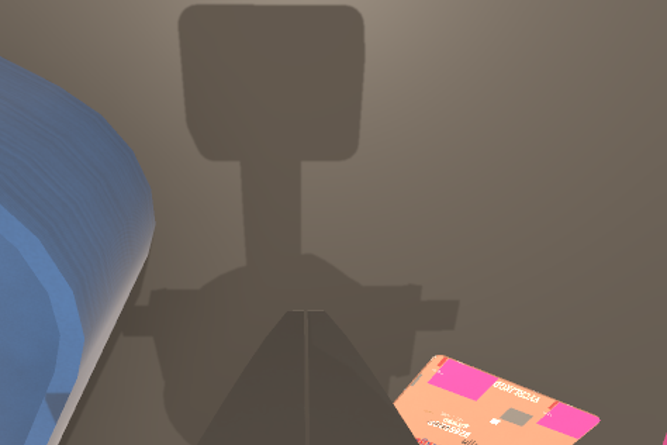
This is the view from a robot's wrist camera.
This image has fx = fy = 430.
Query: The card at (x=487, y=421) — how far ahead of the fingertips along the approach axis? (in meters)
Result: Roughly 0.039 meters ahead of the tips.
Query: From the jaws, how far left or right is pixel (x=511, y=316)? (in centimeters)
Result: That's 7.5 centimeters to the right.
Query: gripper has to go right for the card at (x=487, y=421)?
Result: yes
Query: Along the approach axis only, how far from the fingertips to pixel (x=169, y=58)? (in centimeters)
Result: Approximately 4.5 centimeters.
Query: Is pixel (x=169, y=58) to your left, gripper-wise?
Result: yes
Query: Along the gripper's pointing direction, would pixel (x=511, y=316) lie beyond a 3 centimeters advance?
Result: yes
